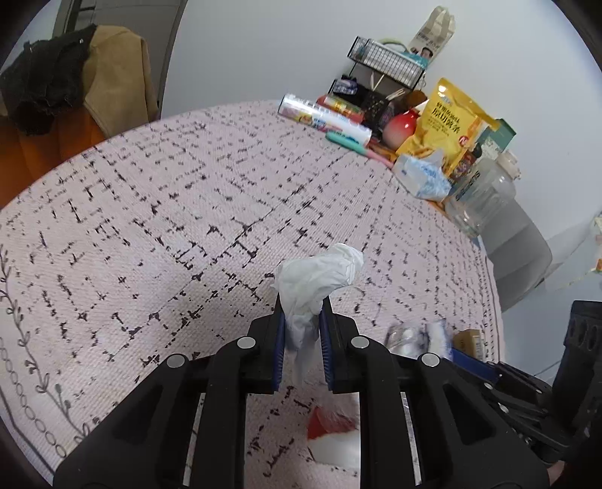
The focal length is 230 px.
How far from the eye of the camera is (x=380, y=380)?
5.7 cm

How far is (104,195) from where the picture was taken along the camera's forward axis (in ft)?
0.533

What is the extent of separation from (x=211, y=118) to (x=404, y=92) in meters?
0.629

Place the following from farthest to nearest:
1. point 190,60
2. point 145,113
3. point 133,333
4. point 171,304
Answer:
point 190,60 > point 145,113 > point 171,304 > point 133,333

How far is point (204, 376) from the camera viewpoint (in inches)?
2.48

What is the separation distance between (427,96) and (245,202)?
853 millimetres

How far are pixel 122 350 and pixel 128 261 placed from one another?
6.8 centimetres

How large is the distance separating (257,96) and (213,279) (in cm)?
109.8

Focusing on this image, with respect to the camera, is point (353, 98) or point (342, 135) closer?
point (342, 135)

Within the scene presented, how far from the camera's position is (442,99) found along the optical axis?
441mm

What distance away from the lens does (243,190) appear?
0.239 metres

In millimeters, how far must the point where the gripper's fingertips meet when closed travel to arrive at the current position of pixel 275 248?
84

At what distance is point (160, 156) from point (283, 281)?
0.753 feet

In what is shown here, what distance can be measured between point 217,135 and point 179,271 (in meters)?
0.228

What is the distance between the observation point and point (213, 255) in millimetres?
178

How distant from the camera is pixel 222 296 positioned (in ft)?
0.519

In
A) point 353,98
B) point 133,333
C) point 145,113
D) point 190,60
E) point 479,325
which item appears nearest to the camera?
point 133,333

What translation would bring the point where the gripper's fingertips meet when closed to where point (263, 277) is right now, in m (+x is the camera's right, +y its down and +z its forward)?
(-0.029, -0.006, 0.052)

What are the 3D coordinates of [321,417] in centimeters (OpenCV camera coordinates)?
(1.4, 11.0, 11.5)

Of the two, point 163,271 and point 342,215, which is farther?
point 342,215

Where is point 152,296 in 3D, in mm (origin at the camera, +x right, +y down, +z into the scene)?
(-103, 38, 135)

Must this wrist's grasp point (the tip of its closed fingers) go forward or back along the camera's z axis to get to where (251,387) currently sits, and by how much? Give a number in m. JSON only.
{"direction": "back", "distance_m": 0.067}

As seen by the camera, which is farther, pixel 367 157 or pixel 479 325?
pixel 367 157

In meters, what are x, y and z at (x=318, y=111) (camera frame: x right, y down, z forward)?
(0.038, -0.266, 0.416)

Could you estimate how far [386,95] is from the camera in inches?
24.02

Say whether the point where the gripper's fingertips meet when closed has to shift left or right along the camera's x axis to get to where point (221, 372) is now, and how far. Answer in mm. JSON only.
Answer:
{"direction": "left", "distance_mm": 24}

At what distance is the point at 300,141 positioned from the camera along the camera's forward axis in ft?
1.227
